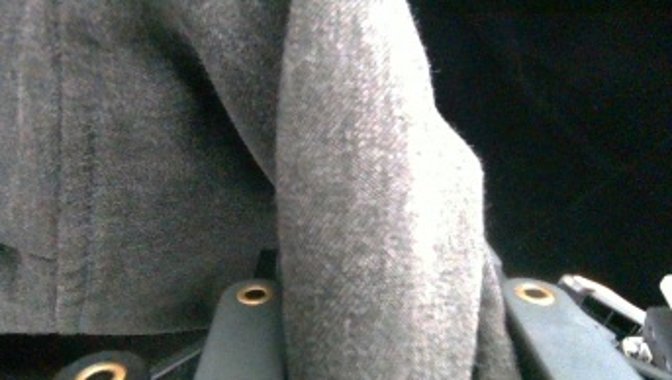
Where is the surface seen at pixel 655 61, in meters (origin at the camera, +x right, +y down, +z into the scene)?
(0.686, -0.275, 0.937)

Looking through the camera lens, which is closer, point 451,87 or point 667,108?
point 667,108

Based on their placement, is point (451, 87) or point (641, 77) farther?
point (451, 87)

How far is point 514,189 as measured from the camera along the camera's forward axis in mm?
1124

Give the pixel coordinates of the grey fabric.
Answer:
(369, 263)

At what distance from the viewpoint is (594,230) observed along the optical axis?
104.0 cm

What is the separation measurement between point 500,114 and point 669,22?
372 mm

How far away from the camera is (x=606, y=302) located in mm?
279

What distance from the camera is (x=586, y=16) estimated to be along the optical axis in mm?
993

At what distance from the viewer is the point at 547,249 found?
3.610 feet

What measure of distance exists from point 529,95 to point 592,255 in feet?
1.39

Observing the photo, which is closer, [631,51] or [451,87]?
[631,51]

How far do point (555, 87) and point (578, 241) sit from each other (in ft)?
1.26

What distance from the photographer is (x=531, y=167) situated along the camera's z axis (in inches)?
43.09

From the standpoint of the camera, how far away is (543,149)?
1.07 meters

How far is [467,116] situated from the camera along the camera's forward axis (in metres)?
1.17

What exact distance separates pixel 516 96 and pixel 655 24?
0.986ft

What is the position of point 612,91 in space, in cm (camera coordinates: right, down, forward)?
(62.6, -22.4, 98.5)
